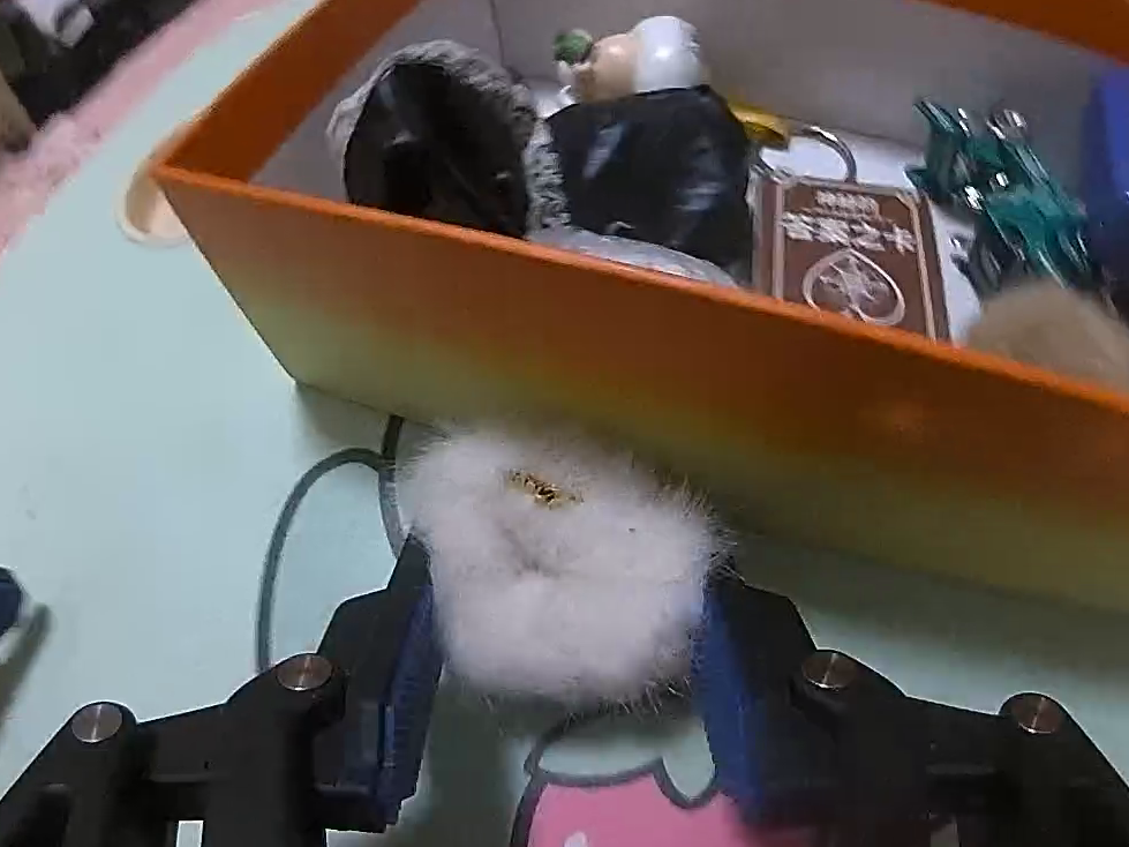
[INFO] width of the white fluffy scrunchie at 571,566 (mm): 43
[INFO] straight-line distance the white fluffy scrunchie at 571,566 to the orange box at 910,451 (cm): 5.3
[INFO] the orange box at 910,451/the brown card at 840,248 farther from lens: brown card
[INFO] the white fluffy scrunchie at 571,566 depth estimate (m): 0.106
